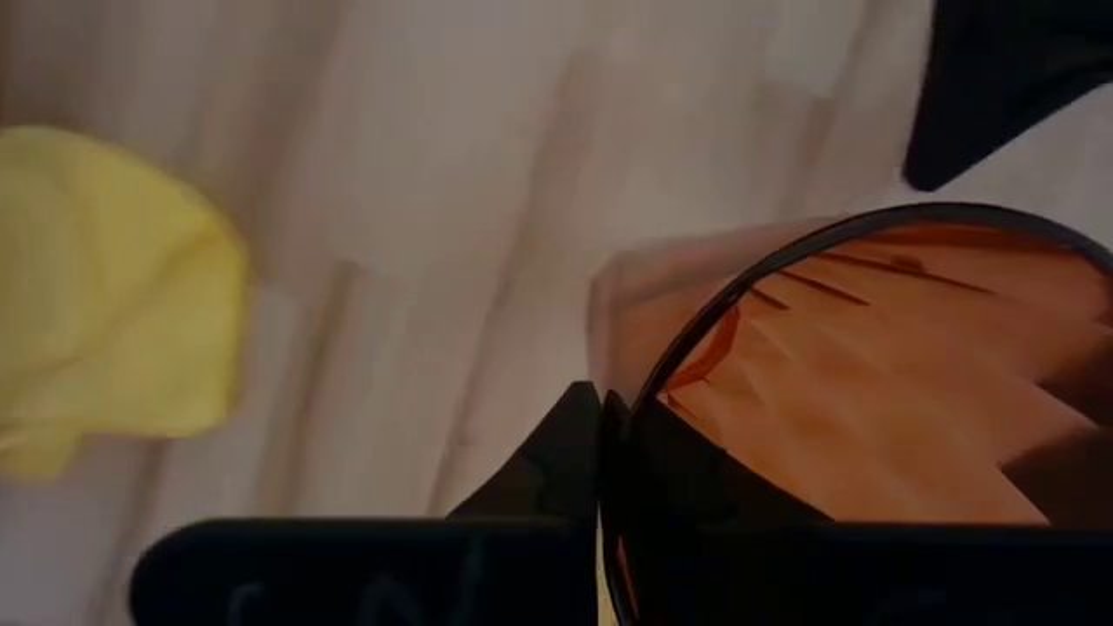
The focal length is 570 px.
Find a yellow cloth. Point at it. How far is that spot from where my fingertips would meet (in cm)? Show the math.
Where the fingertips would meet: pixel (612, 417), depth ≈ 11.0 cm
Yellow cloth: pixel (122, 249), depth ≈ 25.6 cm
Forward = object depth − fingertip depth = 25.6 − 11.0 = 14.6 cm
Right of the fingertips ≈ -21.1 cm
Down from the fingertips ≈ -5.1 cm
Straight-line distance = √(forward² + right² + down²) = √(14.6² + (-21.1)² + (-5.1)²) = 26.2 cm
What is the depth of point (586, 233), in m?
0.289
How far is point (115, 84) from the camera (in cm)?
25.8
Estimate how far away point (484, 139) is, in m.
0.278
